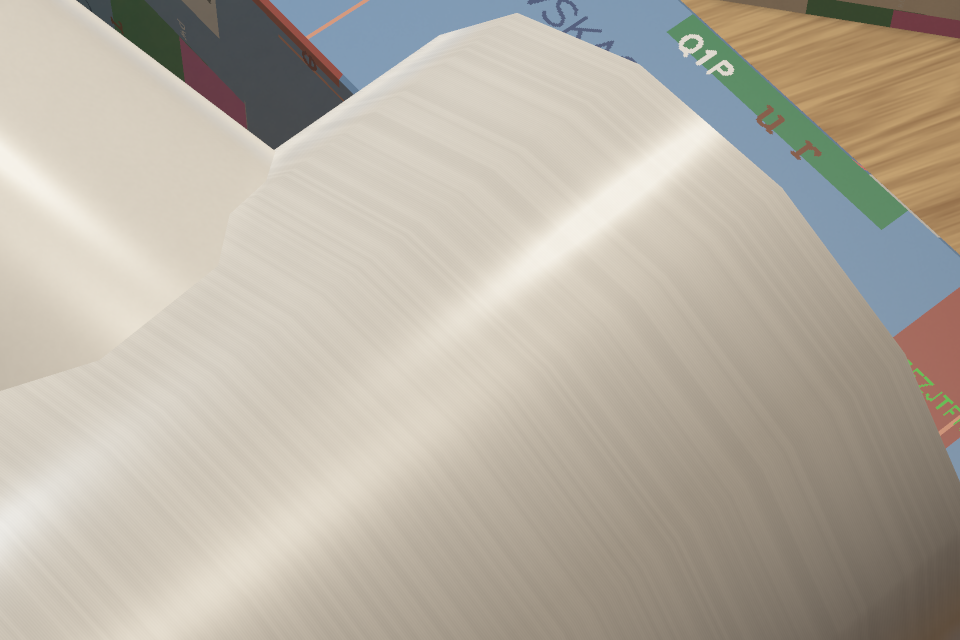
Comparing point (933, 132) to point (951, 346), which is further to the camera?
point (933, 132)

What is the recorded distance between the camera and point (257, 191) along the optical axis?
29.0 centimetres

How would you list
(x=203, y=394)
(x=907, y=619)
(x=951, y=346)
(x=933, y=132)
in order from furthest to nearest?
(x=933, y=132), (x=951, y=346), (x=907, y=619), (x=203, y=394)

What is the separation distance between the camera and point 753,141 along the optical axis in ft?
1.381

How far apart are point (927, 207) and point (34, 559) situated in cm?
42.6

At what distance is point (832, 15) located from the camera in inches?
26.75

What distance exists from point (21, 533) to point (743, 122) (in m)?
0.192

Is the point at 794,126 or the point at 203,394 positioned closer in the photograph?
the point at 203,394

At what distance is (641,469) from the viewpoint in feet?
0.876

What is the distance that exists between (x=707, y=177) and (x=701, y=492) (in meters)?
0.033

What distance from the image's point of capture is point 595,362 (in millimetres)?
268

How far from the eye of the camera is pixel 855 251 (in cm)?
41.1

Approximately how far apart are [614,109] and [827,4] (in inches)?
15.89

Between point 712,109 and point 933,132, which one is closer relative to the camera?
point 712,109

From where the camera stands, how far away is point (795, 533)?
10.80 inches

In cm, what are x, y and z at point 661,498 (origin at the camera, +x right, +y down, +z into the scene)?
(1.7, 1.7, 26.7)

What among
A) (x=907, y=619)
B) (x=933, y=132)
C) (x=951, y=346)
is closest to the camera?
(x=907, y=619)

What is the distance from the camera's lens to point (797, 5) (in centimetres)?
67.9

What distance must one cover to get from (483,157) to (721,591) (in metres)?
0.050

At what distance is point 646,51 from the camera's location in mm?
430

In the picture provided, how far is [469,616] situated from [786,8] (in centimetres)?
44.1

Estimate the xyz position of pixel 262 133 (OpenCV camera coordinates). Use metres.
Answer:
(-0.037, -0.031, 0.469)

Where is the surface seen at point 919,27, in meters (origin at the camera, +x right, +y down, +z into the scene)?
(0.107, -0.071, 0.677)
